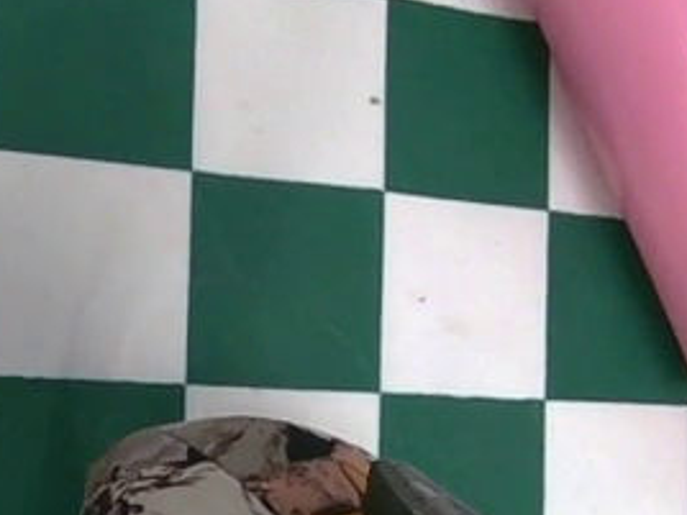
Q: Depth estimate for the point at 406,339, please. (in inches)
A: Roughly 8.2 inches.
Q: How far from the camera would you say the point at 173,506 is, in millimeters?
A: It's about 144 millimeters away.
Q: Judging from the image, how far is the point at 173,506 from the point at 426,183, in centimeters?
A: Around 9.2 centimeters.
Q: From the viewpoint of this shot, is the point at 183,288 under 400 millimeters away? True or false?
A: true
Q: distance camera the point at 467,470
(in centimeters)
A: The camera is 21.2 centimeters from the point at 467,470.
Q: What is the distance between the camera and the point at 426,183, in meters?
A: Somewhere near 0.214 meters.
